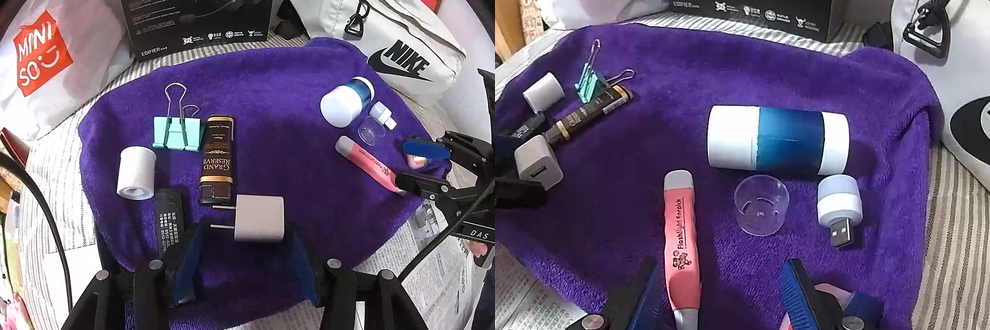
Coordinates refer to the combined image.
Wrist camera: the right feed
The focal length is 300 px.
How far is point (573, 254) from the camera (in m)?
0.153
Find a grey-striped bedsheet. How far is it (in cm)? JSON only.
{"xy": [975, 262], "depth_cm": 13.2}
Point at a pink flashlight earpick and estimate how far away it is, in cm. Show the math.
Pixel: (681, 248)
Edge pixels: (664, 253), (698, 251)
Size in the image = √((698 - 664)² + (253 - 251)²) = 34 px
True size ≈ 1.6 cm
Depth = focal length · true size / size in the image = 300 · 1.6 / 34 = 14.1 cm
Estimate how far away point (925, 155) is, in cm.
13.7
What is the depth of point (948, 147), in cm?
17.6
